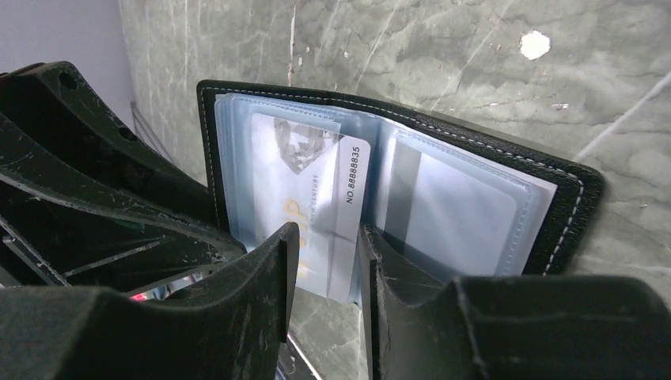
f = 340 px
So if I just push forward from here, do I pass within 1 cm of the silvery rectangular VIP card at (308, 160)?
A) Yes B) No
B) No
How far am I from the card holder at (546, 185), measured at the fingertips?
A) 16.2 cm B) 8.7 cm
B) 8.7 cm
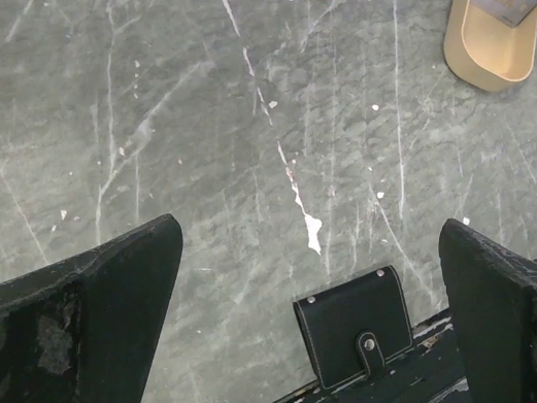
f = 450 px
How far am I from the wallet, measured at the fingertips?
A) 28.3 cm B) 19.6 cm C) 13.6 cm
A) 28.3 cm
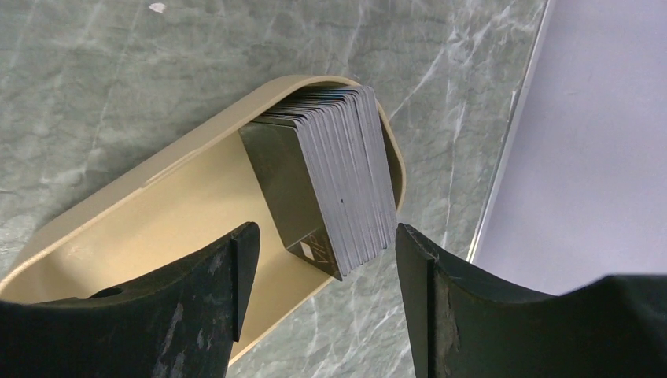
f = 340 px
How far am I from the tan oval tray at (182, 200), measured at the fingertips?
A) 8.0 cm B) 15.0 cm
A) 8.0 cm
